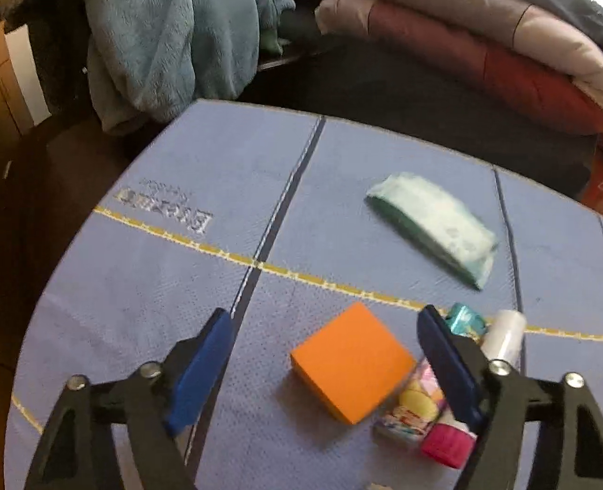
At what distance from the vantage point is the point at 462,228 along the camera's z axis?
16.1cm

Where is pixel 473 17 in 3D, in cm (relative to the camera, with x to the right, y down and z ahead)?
(23.2, -32.0, 25.2)

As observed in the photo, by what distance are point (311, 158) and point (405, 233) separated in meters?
0.09

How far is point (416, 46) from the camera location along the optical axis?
13.31 inches

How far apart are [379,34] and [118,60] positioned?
401 millimetres

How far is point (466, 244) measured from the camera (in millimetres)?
155

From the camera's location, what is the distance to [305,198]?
18.7cm

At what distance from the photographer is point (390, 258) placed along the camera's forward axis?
0.16m

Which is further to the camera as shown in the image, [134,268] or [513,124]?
[513,124]

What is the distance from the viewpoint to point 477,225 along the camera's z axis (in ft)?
0.53

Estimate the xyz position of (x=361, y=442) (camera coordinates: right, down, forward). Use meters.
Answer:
(0.025, 0.091, 0.108)

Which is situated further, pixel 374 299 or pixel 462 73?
pixel 462 73

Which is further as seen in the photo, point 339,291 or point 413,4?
point 413,4

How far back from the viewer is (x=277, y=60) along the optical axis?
0.48 metres

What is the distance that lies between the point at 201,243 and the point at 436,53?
1.345ft

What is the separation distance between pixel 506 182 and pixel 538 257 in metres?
0.08

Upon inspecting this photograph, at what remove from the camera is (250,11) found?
0.35m
